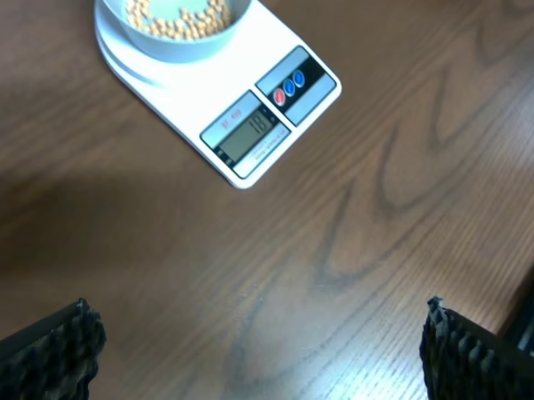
The scale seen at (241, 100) is located 26.3 cm from the end effector's fingertips.
